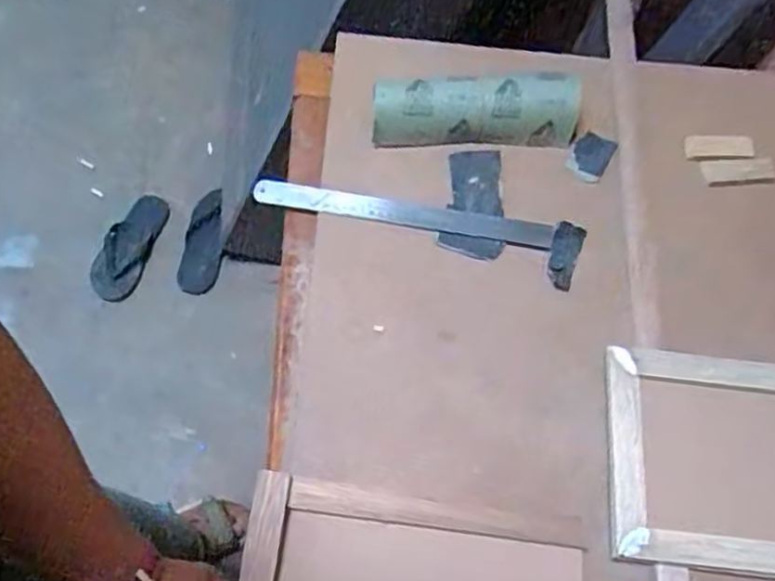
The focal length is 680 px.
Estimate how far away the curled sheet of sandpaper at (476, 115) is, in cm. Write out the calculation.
Opposite edges: (372, 111), (581, 111)
Actual span: about 23.5 cm
Apparent span = 581 - 372 = 209 px
Depth = focal length * actual span / apparent span = 680 * 23.5 / 209 = 76.5 cm
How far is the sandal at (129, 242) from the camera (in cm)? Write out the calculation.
Opposite edges: (151, 195), (103, 302)
Actual span: about 26.9 cm
Apparent span = sqrt((151 - 103)^2 + (302 - 195)^2) = 117 px
Depth = focal length * actual span / apparent span = 680 * 26.9 / 117 = 156.3 cm
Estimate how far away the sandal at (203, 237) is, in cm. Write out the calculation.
Opposite edges: (216, 189), (193, 296)
Actual span: about 25.0 cm
Apparent span = sqrt((216 - 193)^2 + (296 - 189)^2) = 109 px
Depth = focal length * actual span / apparent span = 680 * 25.0 / 109 = 156.0 cm
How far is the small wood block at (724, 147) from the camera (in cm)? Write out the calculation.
Opposite edges: (684, 148), (755, 148)
Actual span: about 8.2 cm
Apparent span = 755 - 684 = 71 px
Depth = focal length * actual span / apparent span = 680 * 8.2 / 71 = 78.5 cm
